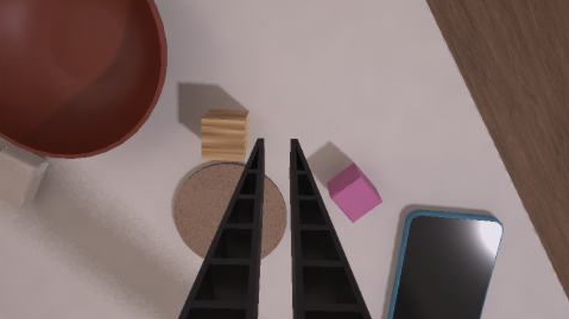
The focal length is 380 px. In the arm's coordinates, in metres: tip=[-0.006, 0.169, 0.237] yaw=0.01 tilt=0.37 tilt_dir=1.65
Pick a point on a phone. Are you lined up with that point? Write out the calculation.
Phone: at (440, 289)
Going straight down, the gripper lands at: (283, 90)
Gap right in the image: about 0.135 m
Gap up in the image: about -0.167 m
Image right, in the arm's axes = (cos(yaw), sin(yaw)) = (cos(0.01), sin(0.01)) = (1.000, 0.010)
Image up, in the arm's axes = (-sin(yaw), cos(yaw)) = (-0.010, 1.000)
Move = gap right * image right + gap up * image up = 0.135 * (1.000, 0.010) + (-0.167) * (-0.010, 1.000) = (0.137, -0.166) m
Goal = tip + move = (-0.006, 0.169) + (0.137, -0.166) = (0.131, 0.003) m
Distance to move = sqrt(0.137^2 + (-0.166)^2) = 0.215 m
Lined up (within 0.02 m)? 0.215 >= 0.02, so no
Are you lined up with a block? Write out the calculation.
Block: at (225, 134)
Going straight down, the gripper lands at: (283, 90)
Gap right in the image: about -0.040 m
Gap up in the image: about -0.028 m
Image right, in the arm's axes = (cos(yaw), sin(yaw)) = (cos(0.01), sin(0.01)) = (1.000, 0.010)
Image up, in the arm's axes = (-sin(yaw), cos(yaw)) = (-0.010, 1.000)
Move = gap right * image right + gap up * image up = -0.040 * (1.000, 0.010) + (-0.028) * (-0.010, 1.000) = (-0.040, -0.028) m
Goal = tip + move = (-0.006, 0.169) + (-0.040, -0.028) = (-0.046, 0.141) m
Distance to move = sqrt((-0.040)^2 + (-0.028)^2) = 0.049 m
Lined up (within 0.02 m)? 0.049 >= 0.02, so no
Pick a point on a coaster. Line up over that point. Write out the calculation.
Coaster: at (210, 204)
Going straight down, the gripper lands at: (283, 90)
Gap right in the image: about -0.058 m
Gap up in the image: about -0.096 m
Image right, in the arm's axes = (cos(yaw), sin(yaw)) = (cos(0.01), sin(0.01)) = (1.000, 0.010)
Image up, in the arm's axes = (-sin(yaw), cos(yaw)) = (-0.010, 1.000)
Move = gap right * image right + gap up * image up = -0.058 * (1.000, 0.010) + (-0.096) * (-0.010, 1.000) = (-0.057, -0.097) m
Goal = tip + move = (-0.006, 0.169) + (-0.057, -0.097) = (-0.063, 0.072) m
Distance to move = sqrt((-0.057)^2 + (-0.097)^2) = 0.113 m
Lined up already (within 0.02 m)? 0.113 >= 0.02, so no
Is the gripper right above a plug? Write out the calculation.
Plug: at (13, 174)
Going straight down, the gripper lands at: (283, 90)
Gap right in the image: about -0.213 m
Gap up in the image: about -0.069 m
Image right, in the arm's axes = (cos(yaw), sin(yaw)) = (cos(0.01), sin(0.01)) = (1.000, 0.010)
Image up, in the arm's axes = (-sin(yaw), cos(yaw)) = (-0.010, 1.000)
Move = gap right * image right + gap up * image up = -0.213 * (1.000, 0.010) + (-0.069) * (-0.010, 1.000) = (-0.212, -0.071) m
Goal = tip + move = (-0.006, 0.169) + (-0.212, -0.071) = (-0.218, 0.098) m
Distance to move = sqrt((-0.212)^2 + (-0.071)^2) = 0.224 m
Lined up (within 0.02 m)? 0.224 >= 0.02, so no
